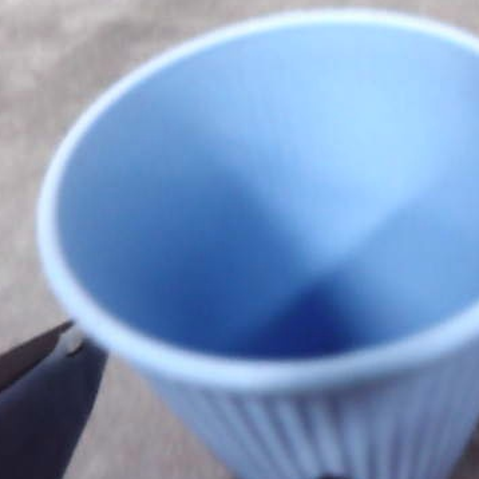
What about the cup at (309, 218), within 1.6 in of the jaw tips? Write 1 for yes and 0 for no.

1

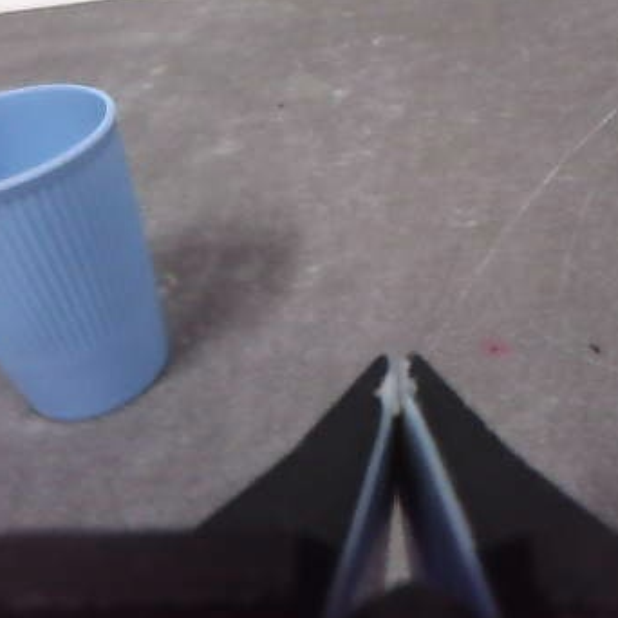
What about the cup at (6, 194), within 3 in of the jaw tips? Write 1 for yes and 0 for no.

0

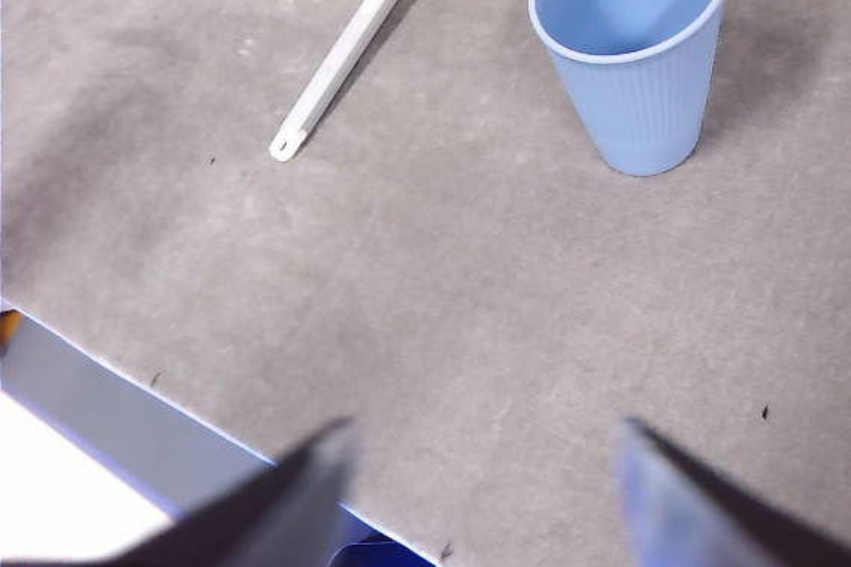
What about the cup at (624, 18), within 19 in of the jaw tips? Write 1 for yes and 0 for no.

1

